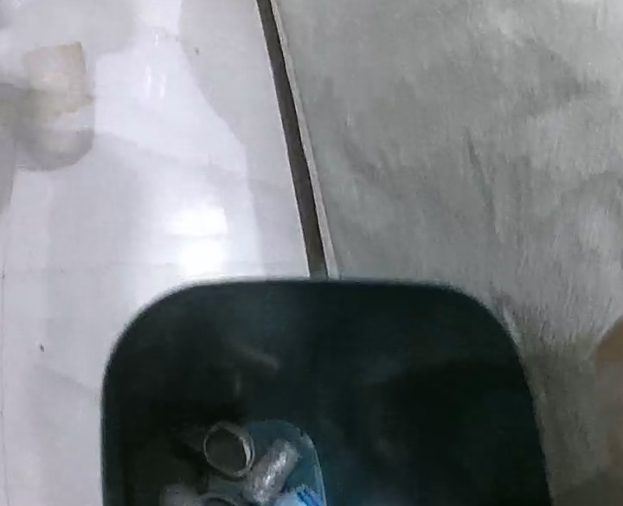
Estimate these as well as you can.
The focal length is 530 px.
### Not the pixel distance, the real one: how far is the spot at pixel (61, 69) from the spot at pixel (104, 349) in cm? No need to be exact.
40 centimeters

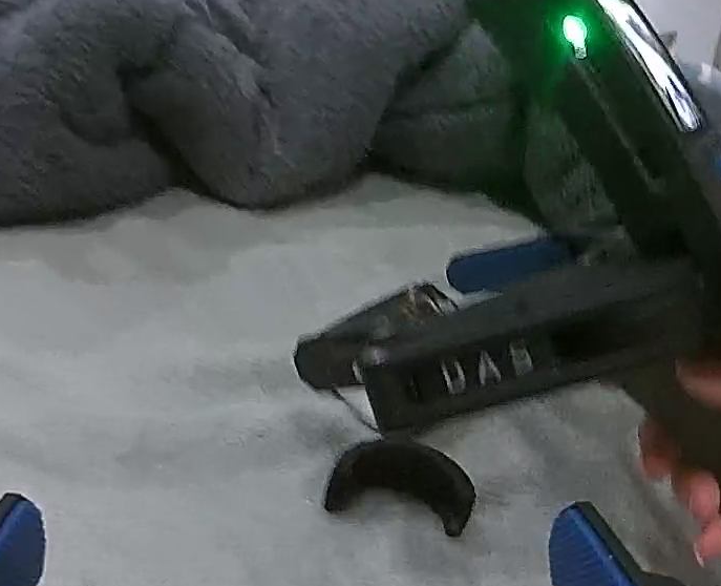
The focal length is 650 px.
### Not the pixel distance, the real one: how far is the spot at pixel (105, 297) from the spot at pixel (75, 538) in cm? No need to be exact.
13 centimeters

